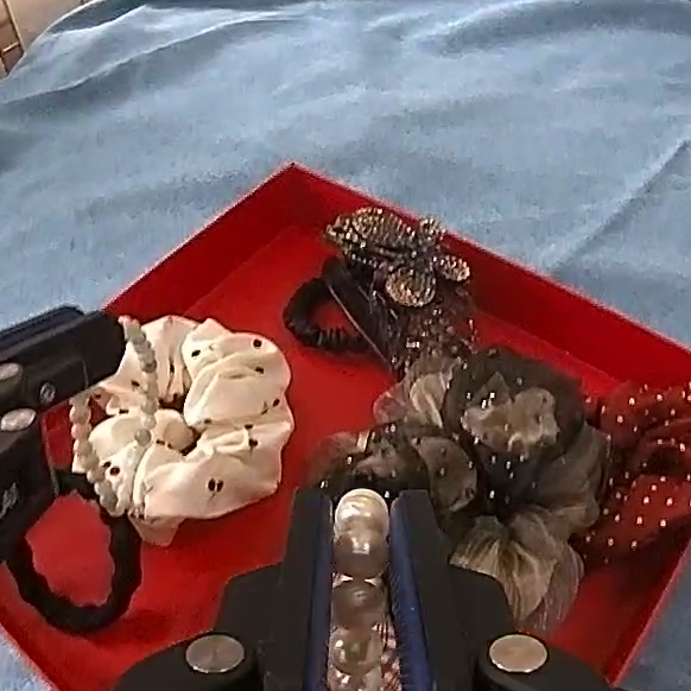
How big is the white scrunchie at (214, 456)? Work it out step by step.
Physical span ~ 8.0 cm
Edge pixels: (98, 462), (289, 370)
Apparent span = sqrt((289 - 98)**2 + (462 - 370)**2) = 212 px
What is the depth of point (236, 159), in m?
0.410
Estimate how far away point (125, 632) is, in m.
0.229
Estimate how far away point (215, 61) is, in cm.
50.0
